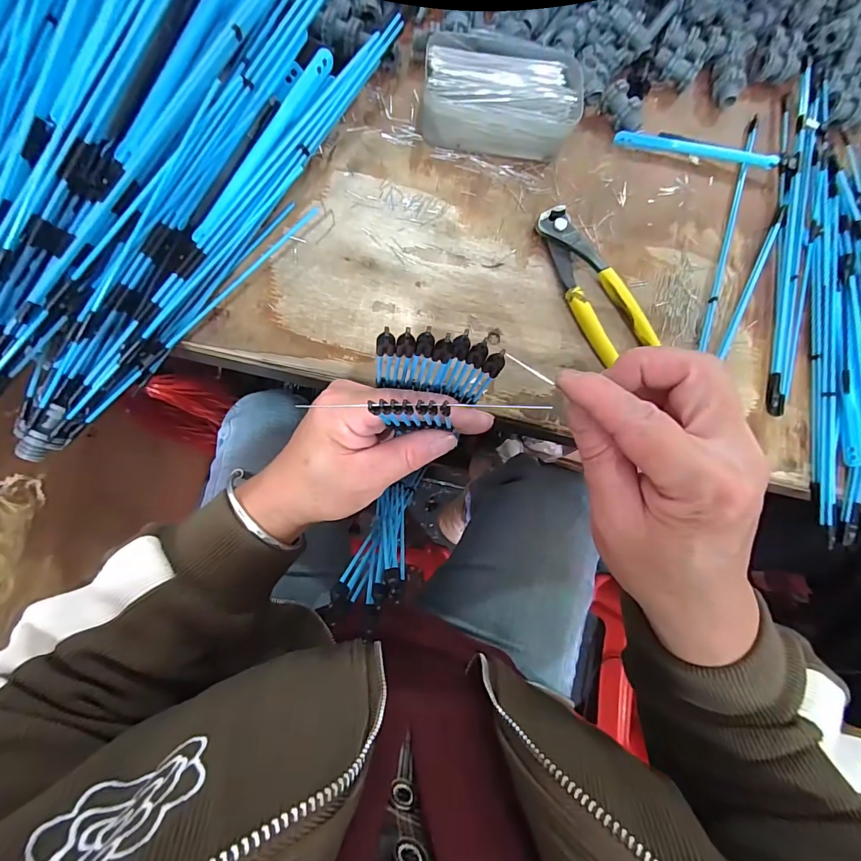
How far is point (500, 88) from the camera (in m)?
0.309
